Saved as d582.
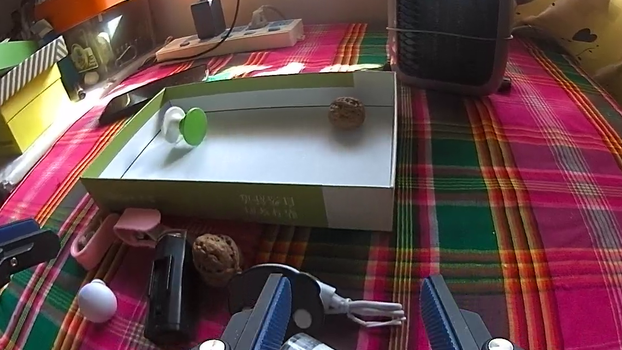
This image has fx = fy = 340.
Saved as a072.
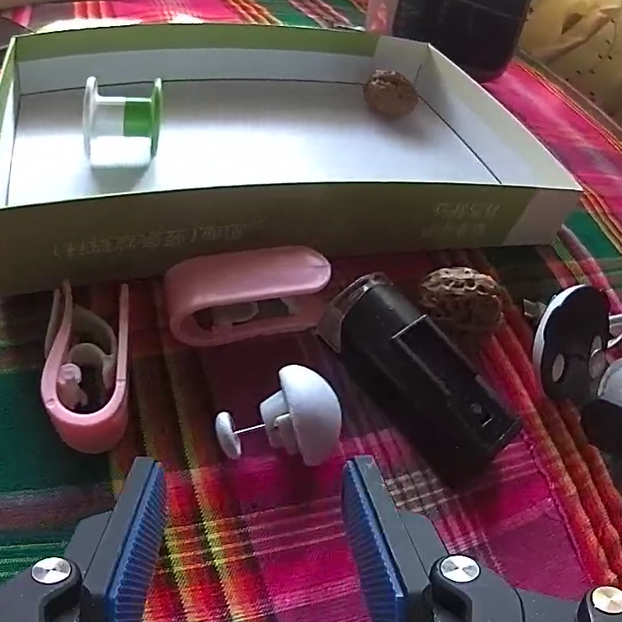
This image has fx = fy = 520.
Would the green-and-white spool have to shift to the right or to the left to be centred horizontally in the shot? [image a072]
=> right
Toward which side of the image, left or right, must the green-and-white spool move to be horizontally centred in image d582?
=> right
